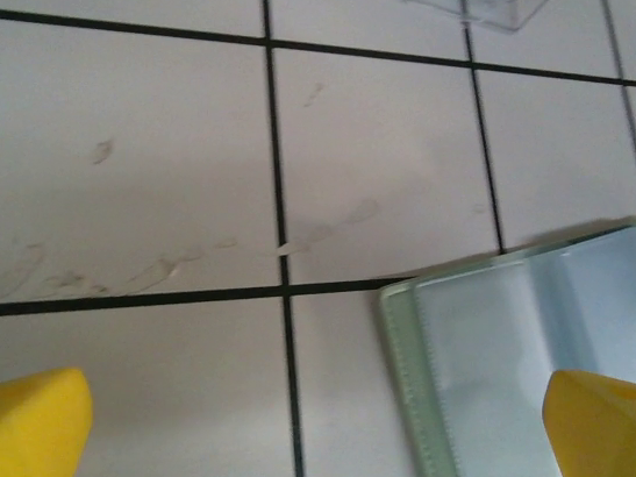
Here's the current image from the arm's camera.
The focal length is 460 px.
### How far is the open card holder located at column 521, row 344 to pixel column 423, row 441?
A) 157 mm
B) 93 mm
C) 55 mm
C) 55 mm

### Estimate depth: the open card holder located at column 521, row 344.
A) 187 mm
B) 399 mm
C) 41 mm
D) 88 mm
A) 187 mm

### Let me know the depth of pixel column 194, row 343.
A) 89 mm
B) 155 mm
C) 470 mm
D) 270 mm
B) 155 mm

